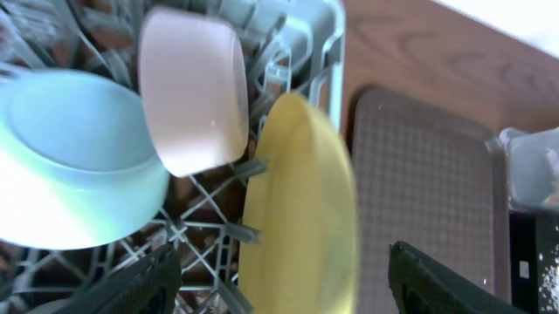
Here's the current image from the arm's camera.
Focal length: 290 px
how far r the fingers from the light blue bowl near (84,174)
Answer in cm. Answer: Approx. 12.1 centimetres
